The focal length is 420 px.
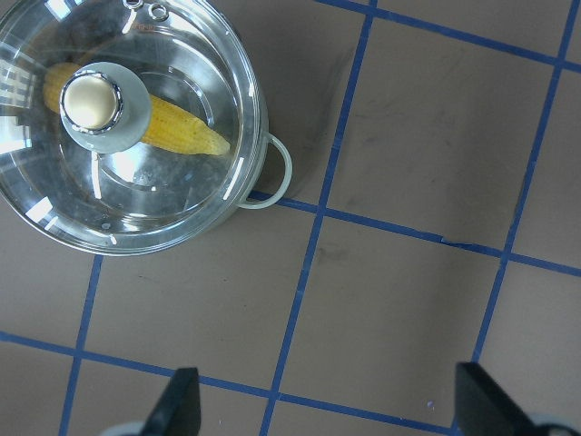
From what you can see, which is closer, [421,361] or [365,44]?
[365,44]

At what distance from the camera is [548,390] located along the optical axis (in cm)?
54.1

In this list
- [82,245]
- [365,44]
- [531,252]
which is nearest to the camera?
[82,245]

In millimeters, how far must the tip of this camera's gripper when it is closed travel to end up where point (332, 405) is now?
416

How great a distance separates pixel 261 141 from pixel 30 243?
12.68 inches

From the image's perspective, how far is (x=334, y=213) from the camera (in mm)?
507

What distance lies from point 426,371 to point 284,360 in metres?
0.181

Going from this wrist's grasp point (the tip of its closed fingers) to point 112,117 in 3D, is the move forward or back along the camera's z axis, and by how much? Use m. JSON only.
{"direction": "forward", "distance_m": 0.100}

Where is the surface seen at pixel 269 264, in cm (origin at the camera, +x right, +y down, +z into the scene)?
(-3.3, 6.0, 51.0)

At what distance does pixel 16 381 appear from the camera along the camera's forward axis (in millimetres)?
513

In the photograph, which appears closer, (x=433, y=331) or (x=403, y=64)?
(x=403, y=64)

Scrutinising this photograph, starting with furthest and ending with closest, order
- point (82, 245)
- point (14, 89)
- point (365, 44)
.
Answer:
1. point (365, 44)
2. point (14, 89)
3. point (82, 245)

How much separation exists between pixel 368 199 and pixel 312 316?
0.159 metres

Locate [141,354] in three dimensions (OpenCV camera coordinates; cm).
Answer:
(-19.1, 17.2, 51.5)

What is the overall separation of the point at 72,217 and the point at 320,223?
265 mm

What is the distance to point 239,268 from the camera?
0.509 m

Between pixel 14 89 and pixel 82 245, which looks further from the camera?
pixel 14 89

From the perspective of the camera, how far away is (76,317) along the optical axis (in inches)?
19.99

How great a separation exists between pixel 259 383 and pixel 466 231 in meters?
0.319

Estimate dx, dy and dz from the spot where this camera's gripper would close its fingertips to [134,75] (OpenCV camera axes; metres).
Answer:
(-0.117, -0.152, 0.117)

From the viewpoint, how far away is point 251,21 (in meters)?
0.480

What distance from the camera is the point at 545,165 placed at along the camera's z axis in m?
0.511

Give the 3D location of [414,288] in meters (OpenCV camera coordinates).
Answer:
(0.147, 0.091, 0.520)

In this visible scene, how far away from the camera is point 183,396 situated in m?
0.125

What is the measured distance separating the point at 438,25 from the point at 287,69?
185 mm

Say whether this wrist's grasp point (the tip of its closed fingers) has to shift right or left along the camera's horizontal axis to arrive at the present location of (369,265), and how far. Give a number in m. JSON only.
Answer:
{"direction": "right", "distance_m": 0.079}

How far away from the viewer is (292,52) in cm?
48.6
